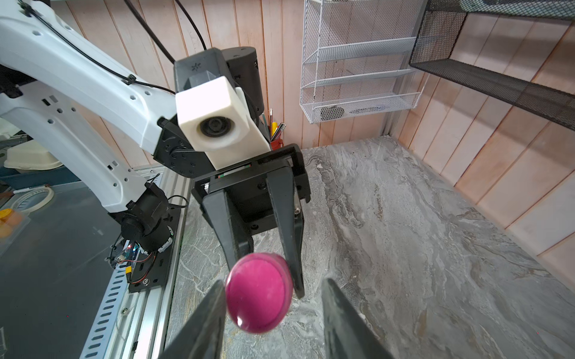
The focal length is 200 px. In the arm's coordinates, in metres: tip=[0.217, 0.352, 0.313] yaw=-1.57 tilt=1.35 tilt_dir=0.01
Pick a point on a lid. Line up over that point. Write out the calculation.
Lid: pixel (258, 291)
Spot straight below the gripper: (277, 291)
Offset right in the picture: about -0.009 m
Offset up in the picture: about -0.001 m
Picture right, in the arm's axes = (cos(yaw), sin(yaw)) = (cos(-1.57), sin(-1.57)) = (0.001, -1.000)
Picture up, in the arm's axes = (-sin(yaw), cos(yaw)) = (1.000, 0.001)
Move = offset right * picture right + offset up * picture up = -0.009 * (0.001, -1.000) + (-0.001) * (1.000, 0.001) = (-0.001, 0.009) m
Target = tip + move = (0.217, 0.352) + (-0.001, 0.009) = (0.216, 0.361) m
Distance to move = sqrt((-0.001)^2 + 0.009^2) = 0.009 m
Lined up before the move (within 0.02 m)? 0.009 < 0.02, so yes
